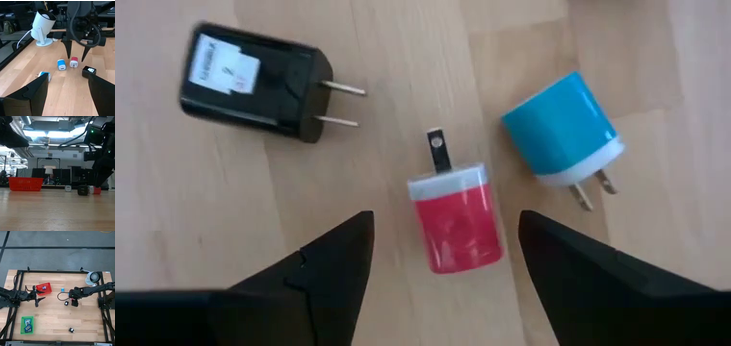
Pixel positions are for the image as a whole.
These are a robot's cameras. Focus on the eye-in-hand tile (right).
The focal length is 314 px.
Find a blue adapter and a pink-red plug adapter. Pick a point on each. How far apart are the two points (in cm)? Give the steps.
Blue adapter: pixel (563, 130), depth ≈ 11.0 cm
Pink-red plug adapter: pixel (455, 216), depth ≈ 10.7 cm
Difference in the image plane ≈ 4.9 cm
Depth difference = 11.0 - 10.7 = 0.3 cm
Distance = √(difference in the image plane² + depth difference²) = √(4.9² + 0.3²) = 4.9 cm
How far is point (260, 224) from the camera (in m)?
0.13
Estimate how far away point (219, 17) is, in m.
0.12
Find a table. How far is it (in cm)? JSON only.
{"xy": [230, 182], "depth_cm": 12.7}
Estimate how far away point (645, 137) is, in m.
0.14
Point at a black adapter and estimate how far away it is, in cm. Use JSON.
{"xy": [253, 82], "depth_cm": 9.6}
